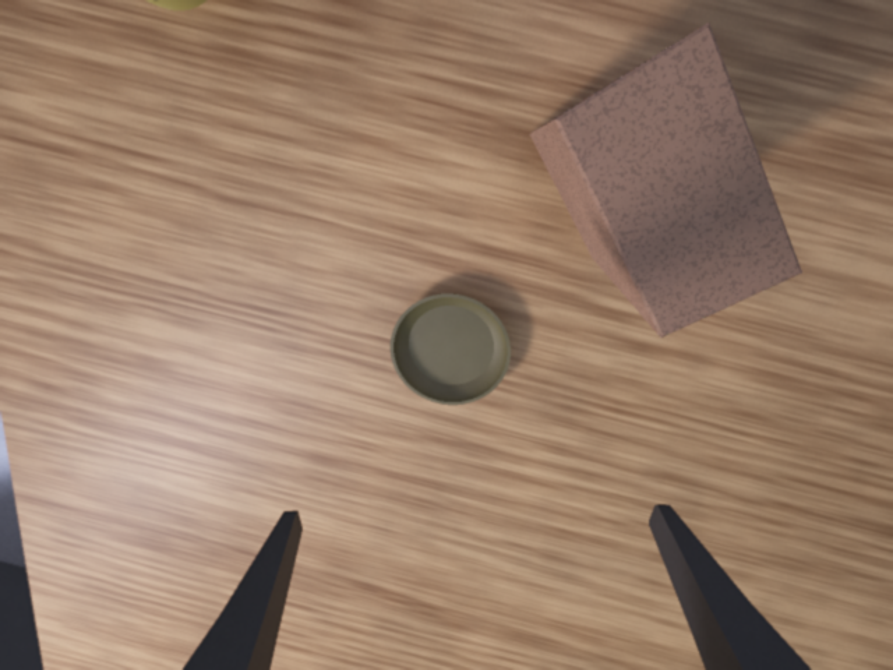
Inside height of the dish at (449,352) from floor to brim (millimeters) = 7
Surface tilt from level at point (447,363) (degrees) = 0
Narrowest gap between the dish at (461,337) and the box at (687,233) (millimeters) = 51
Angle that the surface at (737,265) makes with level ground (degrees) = 0
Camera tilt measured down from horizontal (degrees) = 68
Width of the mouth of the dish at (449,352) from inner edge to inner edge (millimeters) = 57
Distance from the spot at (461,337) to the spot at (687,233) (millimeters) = 136
